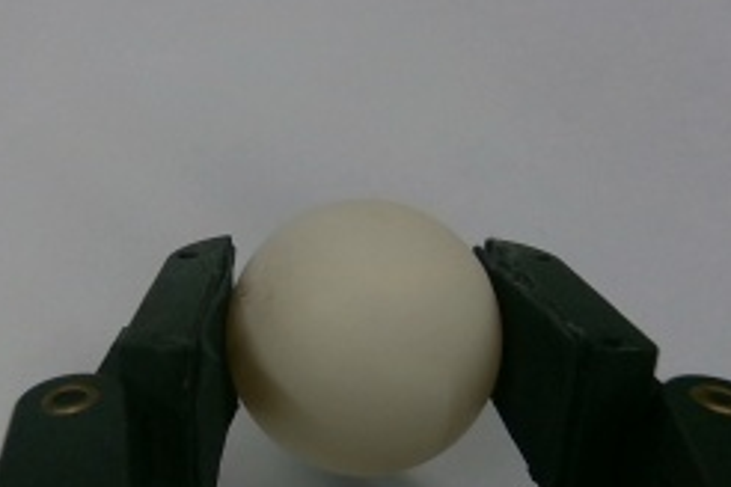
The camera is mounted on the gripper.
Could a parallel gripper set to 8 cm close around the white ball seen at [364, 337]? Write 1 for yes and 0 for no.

1

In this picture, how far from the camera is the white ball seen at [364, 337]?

7.7 cm

